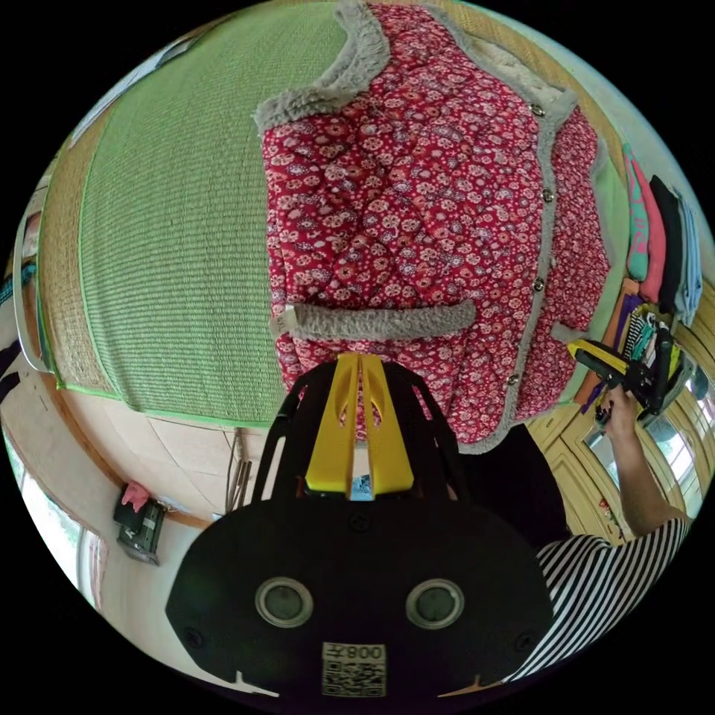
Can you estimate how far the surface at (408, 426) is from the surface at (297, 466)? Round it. 0.05 m
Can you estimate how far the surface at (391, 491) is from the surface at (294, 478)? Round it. 0.03 m
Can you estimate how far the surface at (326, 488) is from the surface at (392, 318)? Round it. 0.11 m
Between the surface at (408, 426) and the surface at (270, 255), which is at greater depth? the surface at (270, 255)
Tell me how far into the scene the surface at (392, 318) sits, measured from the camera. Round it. 0.14 m
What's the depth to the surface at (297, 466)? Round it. 0.07 m
